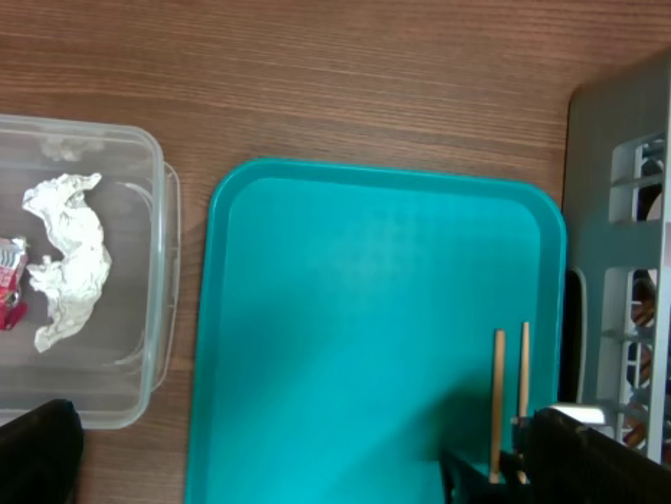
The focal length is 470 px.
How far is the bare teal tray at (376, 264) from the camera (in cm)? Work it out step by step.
Real span ≈ 30.5 cm
Edge pixels: (199, 336), (558, 362)
Span in pixels = √((558 - 199)² + (362 - 336)²) = 360 px
Distance = focal length · real span / span in pixels = 470 · 30.5 / 360 = 39.8 cm
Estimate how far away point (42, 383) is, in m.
0.373
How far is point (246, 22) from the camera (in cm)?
39.9
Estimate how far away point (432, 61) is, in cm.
41.2
